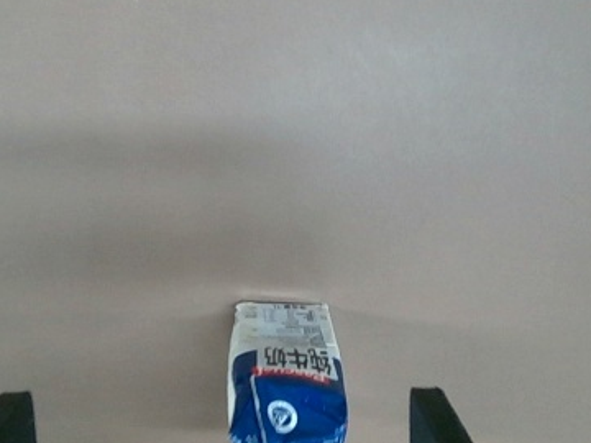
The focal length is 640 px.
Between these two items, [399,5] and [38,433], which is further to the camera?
[38,433]

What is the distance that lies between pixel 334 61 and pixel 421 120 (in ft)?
0.27

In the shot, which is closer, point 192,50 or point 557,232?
point 192,50

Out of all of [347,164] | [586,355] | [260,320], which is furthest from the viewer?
[586,355]

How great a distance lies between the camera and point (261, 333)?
0.45 metres

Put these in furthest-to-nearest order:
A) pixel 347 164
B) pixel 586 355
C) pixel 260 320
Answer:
pixel 586 355 → pixel 347 164 → pixel 260 320

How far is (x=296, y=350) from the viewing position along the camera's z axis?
0.42 meters

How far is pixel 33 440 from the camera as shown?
5.91 inches

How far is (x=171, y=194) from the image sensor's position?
19.89 inches

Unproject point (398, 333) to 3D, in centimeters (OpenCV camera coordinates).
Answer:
(8.3, 9.1, 53.2)

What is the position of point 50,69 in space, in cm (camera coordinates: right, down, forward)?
(-19.4, -12.0, 48.5)

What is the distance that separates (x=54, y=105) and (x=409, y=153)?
284 millimetres

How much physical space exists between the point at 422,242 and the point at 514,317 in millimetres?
99

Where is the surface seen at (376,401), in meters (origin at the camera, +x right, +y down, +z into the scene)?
(0.066, 0.147, 0.542)

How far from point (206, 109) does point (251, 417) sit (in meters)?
0.25

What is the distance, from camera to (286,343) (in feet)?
1.40

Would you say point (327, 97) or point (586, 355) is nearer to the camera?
point (327, 97)

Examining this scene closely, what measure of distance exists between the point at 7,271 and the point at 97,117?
0.485 ft

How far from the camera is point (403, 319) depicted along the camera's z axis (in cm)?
53.0

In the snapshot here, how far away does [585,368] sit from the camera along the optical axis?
0.54 metres

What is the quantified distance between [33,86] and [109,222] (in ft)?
0.41

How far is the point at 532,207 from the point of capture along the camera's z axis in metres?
0.52

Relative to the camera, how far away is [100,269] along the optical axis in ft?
1.69
